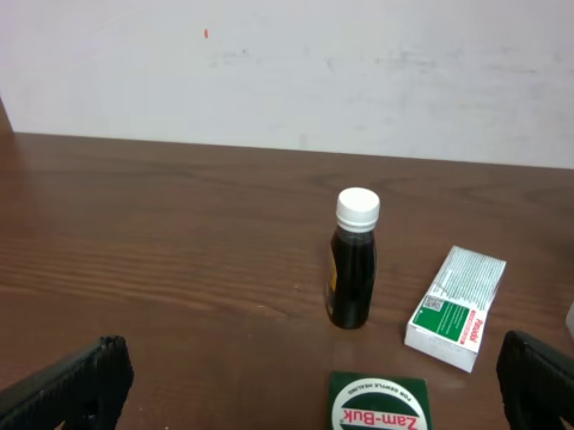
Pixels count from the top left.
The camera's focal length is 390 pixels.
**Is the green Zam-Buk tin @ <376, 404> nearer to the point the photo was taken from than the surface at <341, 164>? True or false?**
true

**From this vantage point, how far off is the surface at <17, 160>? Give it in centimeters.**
58.6 cm, roughly.

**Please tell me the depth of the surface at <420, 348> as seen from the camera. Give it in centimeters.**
Approximately 28.7 cm.

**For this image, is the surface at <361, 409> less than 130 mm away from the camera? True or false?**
false

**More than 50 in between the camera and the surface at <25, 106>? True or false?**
false

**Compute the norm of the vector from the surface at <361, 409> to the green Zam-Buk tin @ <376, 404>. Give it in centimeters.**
It's about 1.0 cm.

